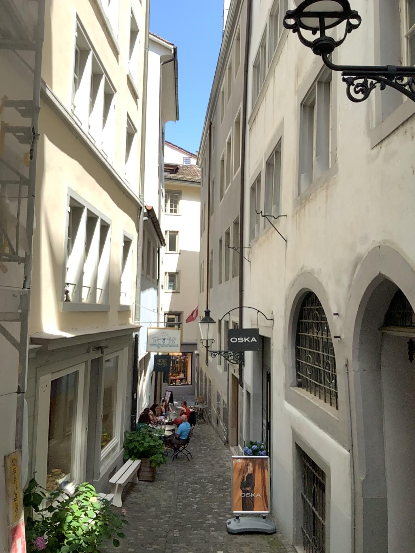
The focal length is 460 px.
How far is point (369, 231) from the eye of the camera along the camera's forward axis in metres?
4.12

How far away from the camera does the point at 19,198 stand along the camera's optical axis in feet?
9.84

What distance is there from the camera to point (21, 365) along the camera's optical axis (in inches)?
126

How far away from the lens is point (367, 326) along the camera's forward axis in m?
4.45

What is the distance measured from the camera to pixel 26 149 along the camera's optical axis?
293 cm

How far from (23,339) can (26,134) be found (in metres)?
1.38

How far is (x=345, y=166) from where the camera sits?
470 centimetres

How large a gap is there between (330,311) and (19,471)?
10.8 feet

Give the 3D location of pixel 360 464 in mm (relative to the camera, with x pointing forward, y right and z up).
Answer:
(4520, 1488, -1849)

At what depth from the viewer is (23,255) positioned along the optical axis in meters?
3.12

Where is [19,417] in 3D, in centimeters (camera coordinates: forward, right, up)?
(319, -130, -98)

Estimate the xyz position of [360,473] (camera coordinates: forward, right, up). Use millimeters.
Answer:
(4516, 1487, -1932)

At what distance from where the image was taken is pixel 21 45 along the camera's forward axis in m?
3.12

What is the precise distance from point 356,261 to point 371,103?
142cm

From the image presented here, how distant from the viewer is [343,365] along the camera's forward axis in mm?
4695
